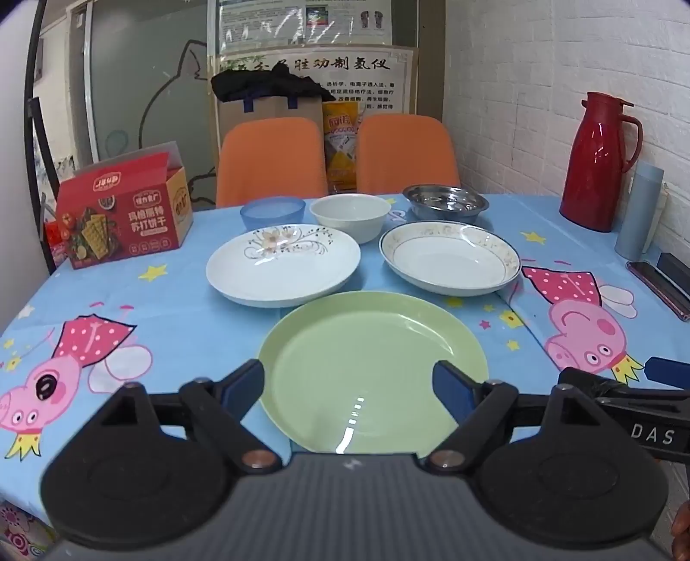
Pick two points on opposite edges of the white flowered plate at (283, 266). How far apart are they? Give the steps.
Actual span ≈ 17.7 cm
Edge pixels: (206, 274), (361, 257)
Span in the image = √((361 − 206)² + (274 − 257)²) = 156 px
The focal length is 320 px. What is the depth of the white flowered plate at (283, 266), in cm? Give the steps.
Distance from the camera = focal length × actual span ÷ span in the image = 320 × 17.7 ÷ 156 = 36.3 cm
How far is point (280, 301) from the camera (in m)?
0.29
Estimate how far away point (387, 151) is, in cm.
102.1
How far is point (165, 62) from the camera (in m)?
1.05
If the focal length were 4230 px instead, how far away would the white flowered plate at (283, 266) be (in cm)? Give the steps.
Distance from the camera = focal length × actual span ÷ span in the image = 4230 × 17.7 ÷ 156 = 479.9 cm
